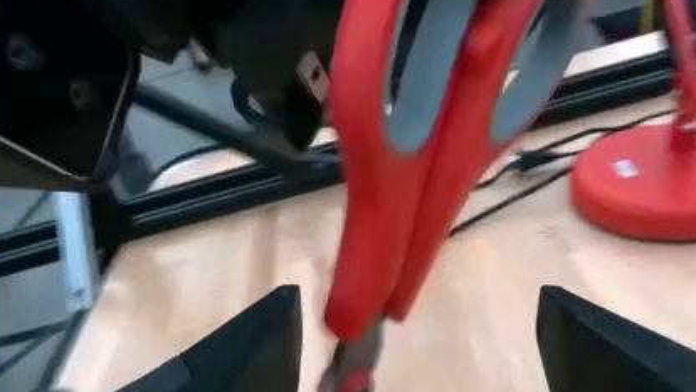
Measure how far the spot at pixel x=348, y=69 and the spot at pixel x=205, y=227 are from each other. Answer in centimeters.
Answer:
A string stretched from the spot at pixel x=348, y=69 to the spot at pixel x=205, y=227 would measure 52.4 centimeters.
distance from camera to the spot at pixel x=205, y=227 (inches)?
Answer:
In camera coordinates, the spot at pixel x=205, y=227 has a depth of 22.9 inches.
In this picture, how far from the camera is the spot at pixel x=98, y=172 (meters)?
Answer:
From the viewpoint of this photo, the spot at pixel x=98, y=172 is 0.142 meters away.
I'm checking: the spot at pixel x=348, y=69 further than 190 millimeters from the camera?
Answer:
No
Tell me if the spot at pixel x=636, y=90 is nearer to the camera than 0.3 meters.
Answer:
No
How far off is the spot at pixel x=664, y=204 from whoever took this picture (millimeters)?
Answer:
The spot at pixel x=664, y=204 has a depth from the camera of 385 millimeters.
